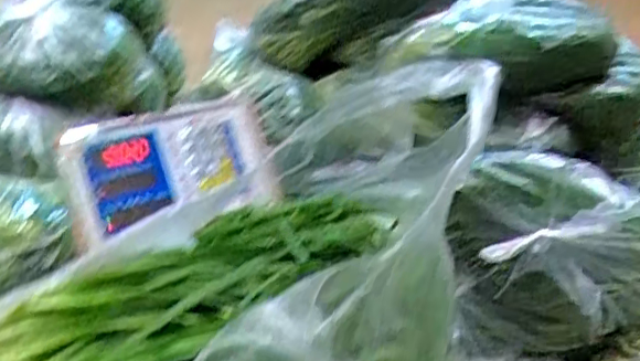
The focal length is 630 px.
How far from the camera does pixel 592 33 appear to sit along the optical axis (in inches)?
40.37

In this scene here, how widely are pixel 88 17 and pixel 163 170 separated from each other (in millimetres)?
980

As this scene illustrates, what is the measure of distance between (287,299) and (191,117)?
364 millimetres

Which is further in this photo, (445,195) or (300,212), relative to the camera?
(300,212)

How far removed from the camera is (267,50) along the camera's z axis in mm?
1462

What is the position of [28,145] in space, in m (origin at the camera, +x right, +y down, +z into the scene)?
(-0.621, -0.075, 1.340)

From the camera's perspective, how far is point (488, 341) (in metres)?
0.965

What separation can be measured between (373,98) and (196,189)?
0.842ft

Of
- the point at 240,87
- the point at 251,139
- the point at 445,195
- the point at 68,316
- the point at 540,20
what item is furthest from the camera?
the point at 240,87

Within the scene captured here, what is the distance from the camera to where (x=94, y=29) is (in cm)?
151.8

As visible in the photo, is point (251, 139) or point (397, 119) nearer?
point (397, 119)

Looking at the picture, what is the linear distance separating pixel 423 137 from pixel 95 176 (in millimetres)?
363

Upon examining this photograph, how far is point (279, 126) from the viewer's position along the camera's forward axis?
45.08 inches

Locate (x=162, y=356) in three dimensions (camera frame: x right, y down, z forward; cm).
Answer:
(-13.7, 15.3, 54.9)

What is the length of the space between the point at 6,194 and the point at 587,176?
42.70 inches

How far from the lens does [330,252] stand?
26.32 inches

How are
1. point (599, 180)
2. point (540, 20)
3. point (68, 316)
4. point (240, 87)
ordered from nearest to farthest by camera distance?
point (68, 316), point (599, 180), point (540, 20), point (240, 87)

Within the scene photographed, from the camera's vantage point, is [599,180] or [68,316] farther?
[599,180]

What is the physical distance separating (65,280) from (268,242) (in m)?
0.199

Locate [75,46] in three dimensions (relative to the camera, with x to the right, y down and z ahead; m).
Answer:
(-0.578, -0.316, 1.490)

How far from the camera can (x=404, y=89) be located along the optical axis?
1.883 ft

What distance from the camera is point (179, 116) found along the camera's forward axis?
0.742 metres

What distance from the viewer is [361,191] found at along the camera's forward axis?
27.17 inches
